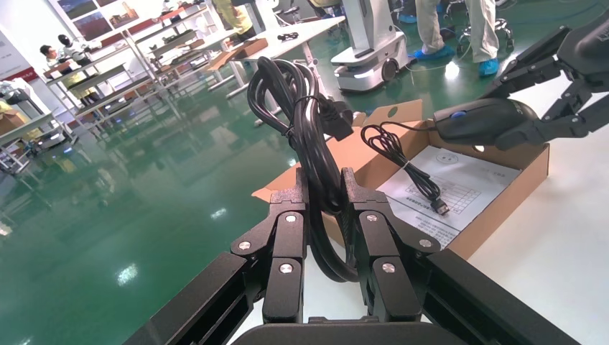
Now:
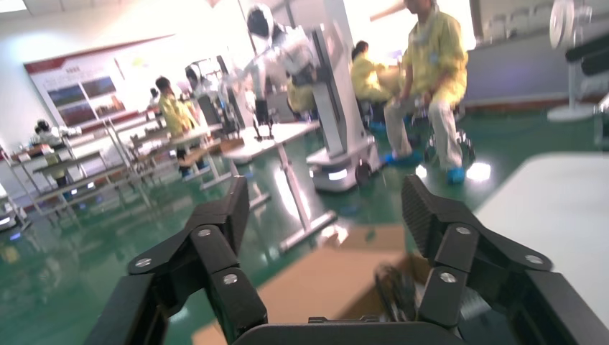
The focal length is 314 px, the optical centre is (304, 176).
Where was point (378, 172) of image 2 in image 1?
[406, 68]
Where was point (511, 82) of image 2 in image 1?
out of view
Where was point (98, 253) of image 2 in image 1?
[143, 160]
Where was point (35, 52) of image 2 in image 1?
out of view
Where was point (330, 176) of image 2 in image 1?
[356, 75]
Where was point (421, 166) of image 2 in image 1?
[452, 60]
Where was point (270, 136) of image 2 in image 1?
[294, 36]
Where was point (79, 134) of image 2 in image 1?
[99, 47]
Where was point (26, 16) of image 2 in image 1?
out of view
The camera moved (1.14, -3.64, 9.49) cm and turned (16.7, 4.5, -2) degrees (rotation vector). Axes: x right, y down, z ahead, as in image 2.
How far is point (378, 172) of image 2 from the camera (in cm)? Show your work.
Same point in image 1: (406, 68)
Lens distortion: small
With the camera's turn undone = (406, 68) rotated by (-16.7, -4.5, 2) degrees = (377, 168)
Parallax in y = 168 - 172 = -4 px, too small to triangulate
Depth ≈ 276.7 cm
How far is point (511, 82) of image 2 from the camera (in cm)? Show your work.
Same point in image 1: out of view, so can't triangulate
Depth ≈ 312.9 cm
